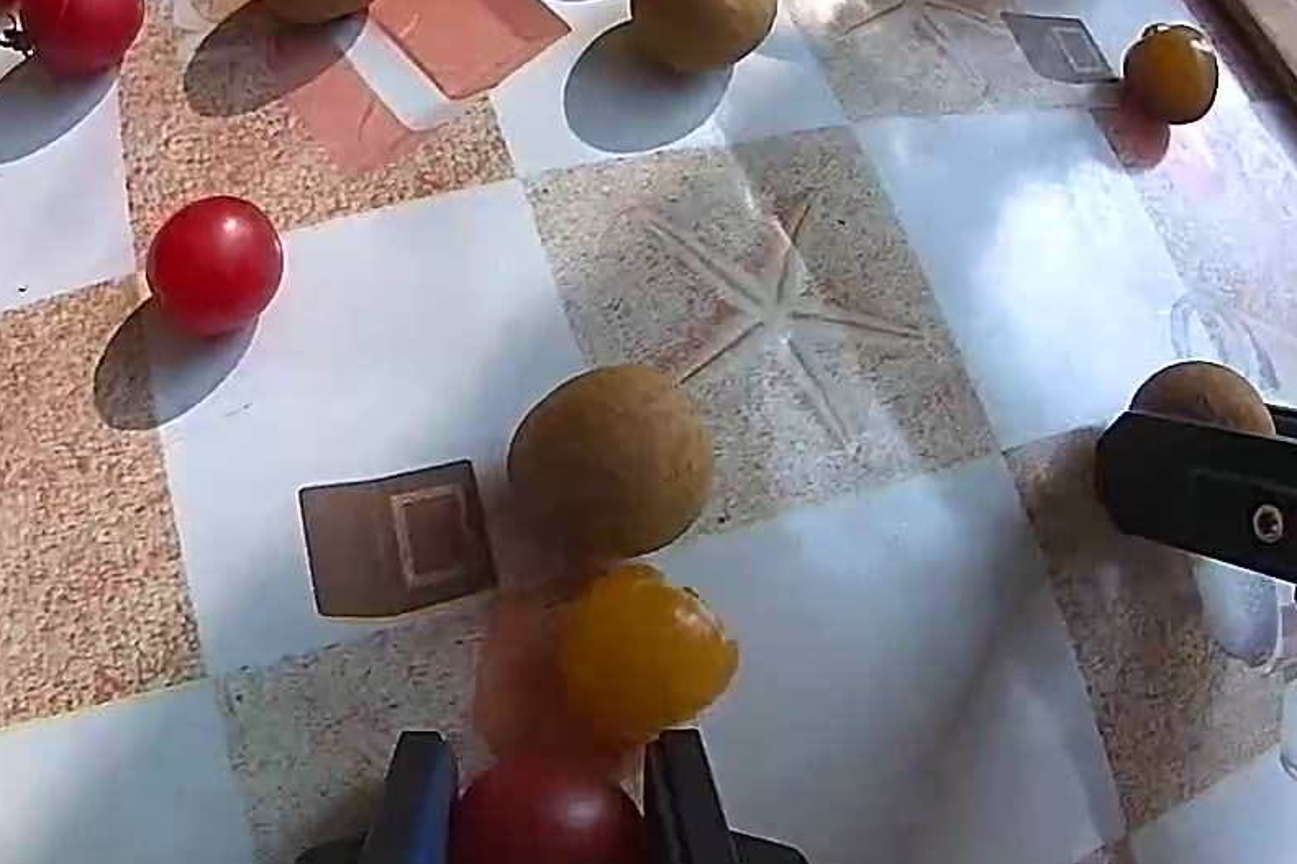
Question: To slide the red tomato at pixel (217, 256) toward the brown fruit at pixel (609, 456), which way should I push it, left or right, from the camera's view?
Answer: right

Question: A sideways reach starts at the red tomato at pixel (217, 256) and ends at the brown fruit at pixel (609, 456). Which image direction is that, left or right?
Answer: right

